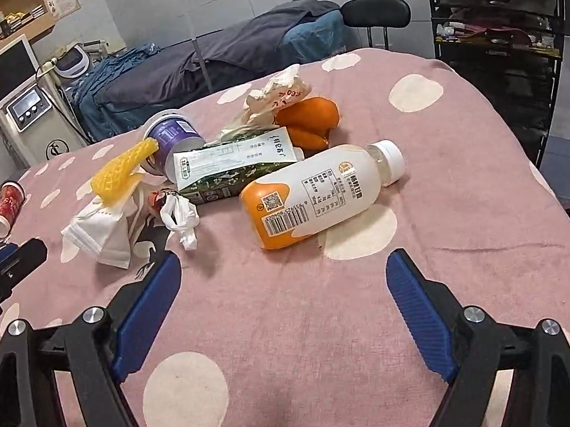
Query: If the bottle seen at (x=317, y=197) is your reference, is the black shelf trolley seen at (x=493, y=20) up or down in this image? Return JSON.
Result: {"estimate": "up"}
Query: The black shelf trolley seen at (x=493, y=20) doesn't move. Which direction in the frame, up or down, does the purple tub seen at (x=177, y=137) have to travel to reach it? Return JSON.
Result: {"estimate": "up"}
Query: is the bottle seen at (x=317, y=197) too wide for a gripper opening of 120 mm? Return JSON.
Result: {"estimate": false}
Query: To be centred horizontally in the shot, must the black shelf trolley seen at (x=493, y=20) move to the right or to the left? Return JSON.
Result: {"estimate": "left"}
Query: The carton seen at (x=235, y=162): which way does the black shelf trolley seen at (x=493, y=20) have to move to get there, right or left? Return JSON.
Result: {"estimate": "left"}
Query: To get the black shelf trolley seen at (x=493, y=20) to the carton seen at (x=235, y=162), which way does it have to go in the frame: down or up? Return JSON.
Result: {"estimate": "down"}
